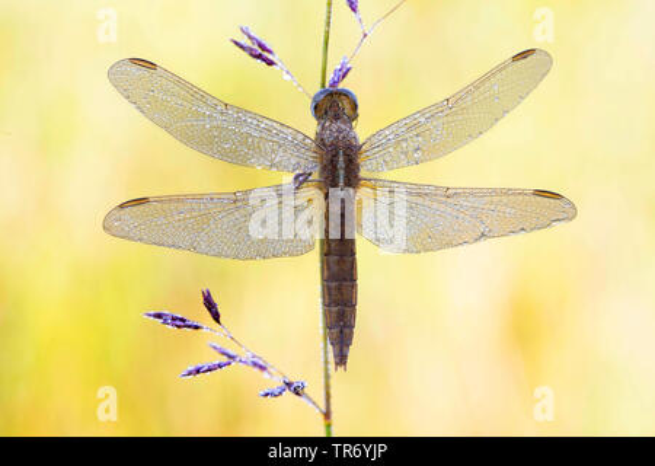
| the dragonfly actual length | 6.3 centimetres |
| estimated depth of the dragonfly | 13.5 centimetres |
